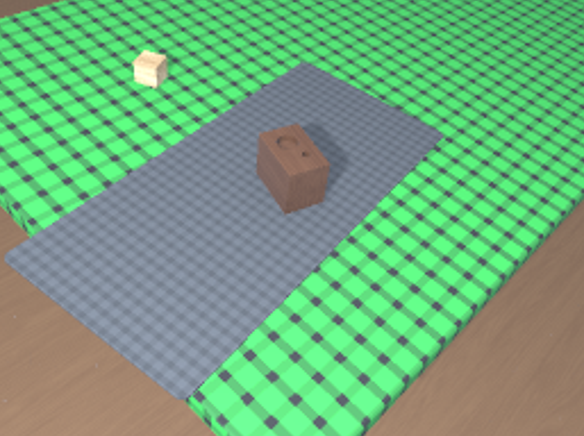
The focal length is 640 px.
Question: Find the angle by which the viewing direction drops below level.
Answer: 47 degrees.

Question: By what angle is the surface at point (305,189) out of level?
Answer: 90 degrees.

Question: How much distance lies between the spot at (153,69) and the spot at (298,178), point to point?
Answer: 257 millimeters.

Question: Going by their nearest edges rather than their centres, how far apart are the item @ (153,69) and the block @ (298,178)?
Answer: 185 millimeters.

